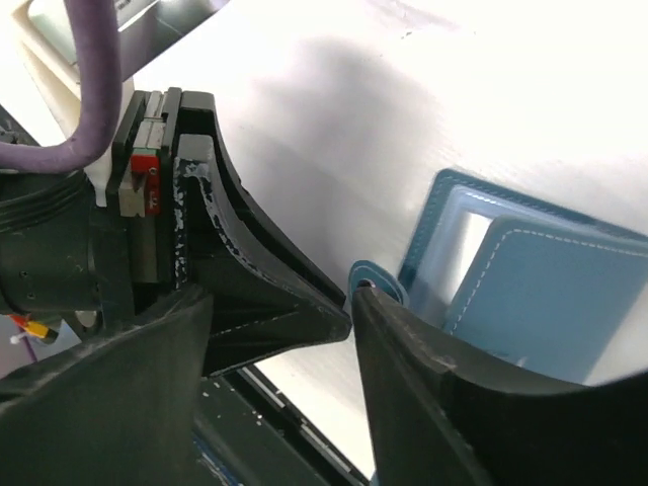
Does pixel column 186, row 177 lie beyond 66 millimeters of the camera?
yep
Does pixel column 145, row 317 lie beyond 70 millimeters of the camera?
yep
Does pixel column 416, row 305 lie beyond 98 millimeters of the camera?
yep
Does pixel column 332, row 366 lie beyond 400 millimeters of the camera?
nope
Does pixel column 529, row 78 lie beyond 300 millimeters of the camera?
nope
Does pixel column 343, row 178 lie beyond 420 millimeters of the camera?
nope
